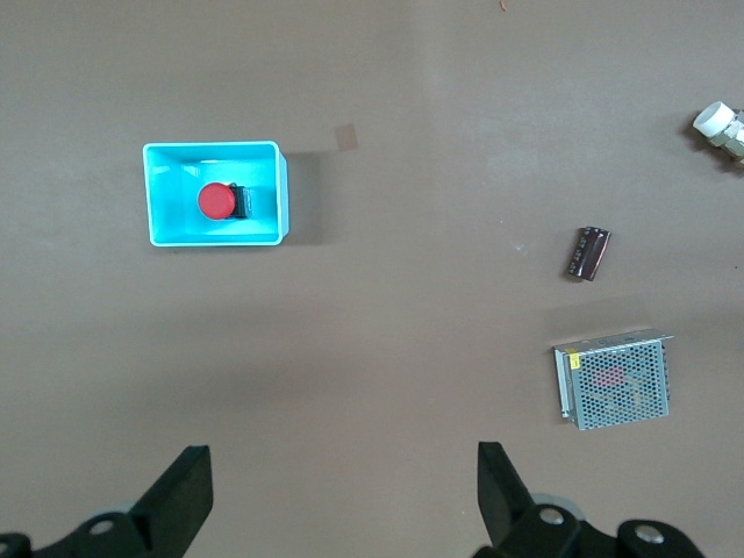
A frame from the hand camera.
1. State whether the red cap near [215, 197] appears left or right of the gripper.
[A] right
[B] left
B
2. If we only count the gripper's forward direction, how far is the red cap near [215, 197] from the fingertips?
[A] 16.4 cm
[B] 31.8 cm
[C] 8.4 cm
B
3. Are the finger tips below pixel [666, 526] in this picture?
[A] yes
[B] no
B
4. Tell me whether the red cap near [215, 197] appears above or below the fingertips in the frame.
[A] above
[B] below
A
